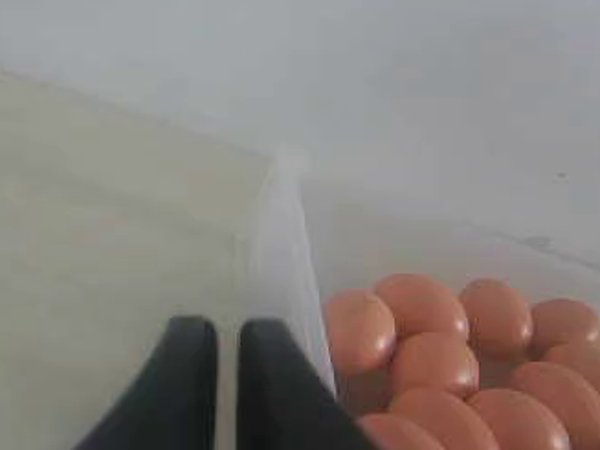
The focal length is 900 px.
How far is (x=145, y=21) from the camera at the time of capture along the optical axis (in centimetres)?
53.0

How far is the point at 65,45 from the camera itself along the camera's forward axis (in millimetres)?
540

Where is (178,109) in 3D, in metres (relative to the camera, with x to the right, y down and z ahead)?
(-0.077, -0.073, 0.564)

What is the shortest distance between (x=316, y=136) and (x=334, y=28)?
0.074m

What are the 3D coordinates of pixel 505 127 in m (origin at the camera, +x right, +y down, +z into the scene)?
(0.127, -0.061, 0.570)

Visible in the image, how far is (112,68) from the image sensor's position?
1.797 feet

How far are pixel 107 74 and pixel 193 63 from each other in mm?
55

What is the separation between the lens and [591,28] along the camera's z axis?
533mm

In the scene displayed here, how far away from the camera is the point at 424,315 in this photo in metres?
0.390

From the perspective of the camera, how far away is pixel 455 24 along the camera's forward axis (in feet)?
1.741

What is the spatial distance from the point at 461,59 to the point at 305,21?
97 mm

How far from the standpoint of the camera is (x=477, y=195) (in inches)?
23.64

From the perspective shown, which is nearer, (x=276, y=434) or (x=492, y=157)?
(x=276, y=434)

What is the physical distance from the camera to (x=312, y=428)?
0.280 ft

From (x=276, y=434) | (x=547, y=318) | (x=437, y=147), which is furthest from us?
(x=437, y=147)

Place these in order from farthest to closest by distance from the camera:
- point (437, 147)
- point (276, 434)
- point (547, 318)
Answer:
point (437, 147) → point (547, 318) → point (276, 434)

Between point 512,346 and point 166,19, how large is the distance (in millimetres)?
275

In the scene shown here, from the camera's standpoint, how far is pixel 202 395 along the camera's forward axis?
0.304 ft

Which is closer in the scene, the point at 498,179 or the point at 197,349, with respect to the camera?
the point at 197,349

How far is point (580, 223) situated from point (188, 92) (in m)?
0.273

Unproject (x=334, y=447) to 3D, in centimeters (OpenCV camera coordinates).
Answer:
(0.3, 2.0, 8.2)

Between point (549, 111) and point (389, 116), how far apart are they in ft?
0.316

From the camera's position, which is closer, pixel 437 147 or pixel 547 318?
pixel 547 318
